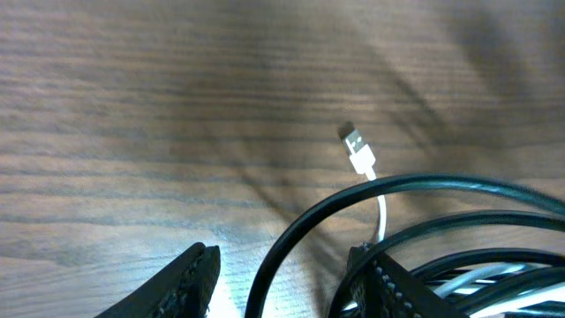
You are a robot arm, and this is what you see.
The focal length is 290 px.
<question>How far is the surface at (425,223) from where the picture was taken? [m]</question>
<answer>0.202 meters</answer>
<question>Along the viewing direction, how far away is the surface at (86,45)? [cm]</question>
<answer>15.5 centimeters</answer>
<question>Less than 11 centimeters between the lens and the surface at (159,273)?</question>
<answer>Yes</answer>
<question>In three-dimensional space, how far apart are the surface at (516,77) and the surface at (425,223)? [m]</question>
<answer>0.148 meters</answer>
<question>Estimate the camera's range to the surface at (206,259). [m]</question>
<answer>0.095 meters</answer>
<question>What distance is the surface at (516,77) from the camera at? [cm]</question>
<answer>23.2 centimeters</answer>
